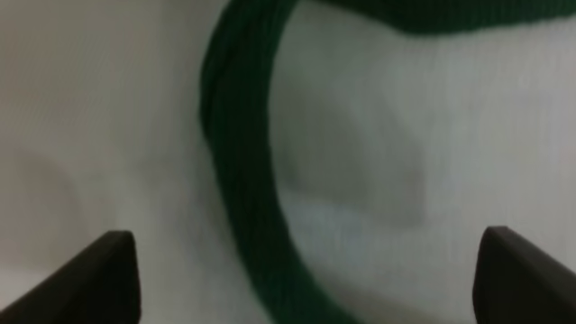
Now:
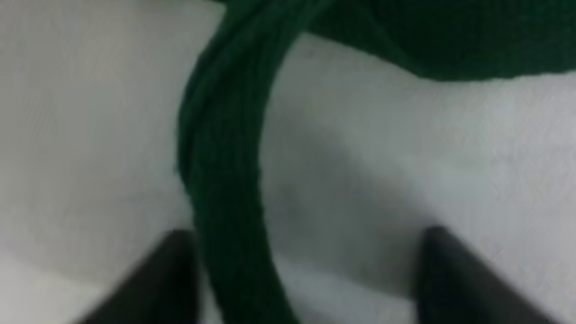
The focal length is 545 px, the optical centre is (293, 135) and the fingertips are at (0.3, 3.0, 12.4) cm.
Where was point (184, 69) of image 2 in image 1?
[211, 27]
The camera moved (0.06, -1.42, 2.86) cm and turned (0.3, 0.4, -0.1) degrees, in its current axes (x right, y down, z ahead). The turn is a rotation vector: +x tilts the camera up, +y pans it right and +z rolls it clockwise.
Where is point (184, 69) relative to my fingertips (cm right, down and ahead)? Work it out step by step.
In image 1: (211, 27)
Lens distortion: small
With the camera's turn undone = (211, 27) rotated by (-0.3, -0.4, 0.1) degrees = (207, 30)
Shift in y = 30 - 69 = -39 px
Pixels from centre = 30 - 135 = -105 px
Depth = (focal length * move down - pixels from centre * move ahead) / shift = (545 * (-1.42) - (-105) * 2.86) / (-39) = (-773.9 - (-300.3)) / (-39) = -473.6 / (-39) = 12.1 cm
Right of the camera = (x - centre x) * depth / focal length = (184 - 293) * 12.1 / 545 = -2.4 cm
Down from the camera = (y - centre y) * depth / focal length = (69 - 135) * 12.1 / 545 = -1.5 cm
Offset = (right, down, depth) - fingertips = (-2.4, -1.5, 12.1) - (0.3, 3.0, 12.4) = (-2.7, -4.5, -0.3) cm
Between the fingers? no
